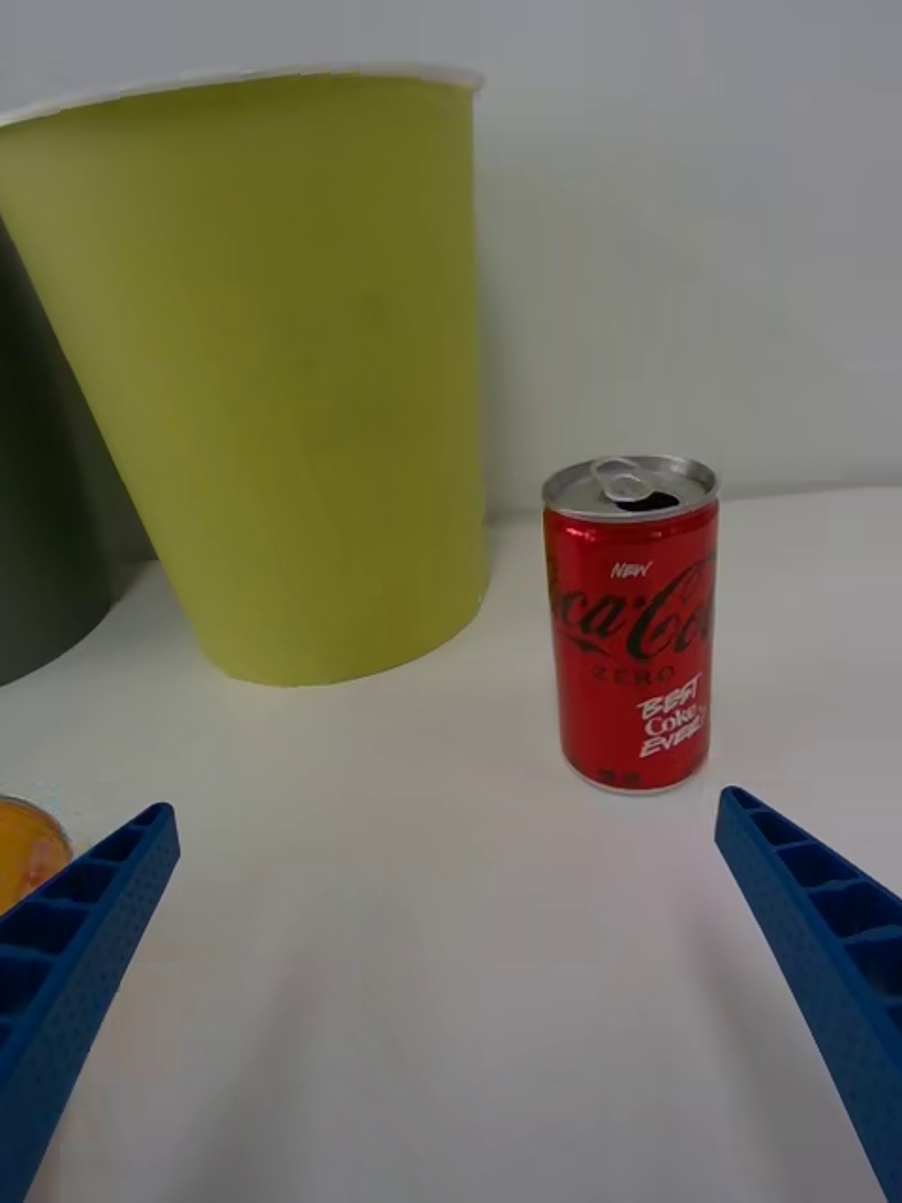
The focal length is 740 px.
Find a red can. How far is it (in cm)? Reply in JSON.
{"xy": [632, 624], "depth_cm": 21.7}
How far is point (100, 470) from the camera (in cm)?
46.6
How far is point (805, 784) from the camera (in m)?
0.247
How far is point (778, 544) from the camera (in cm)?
40.8
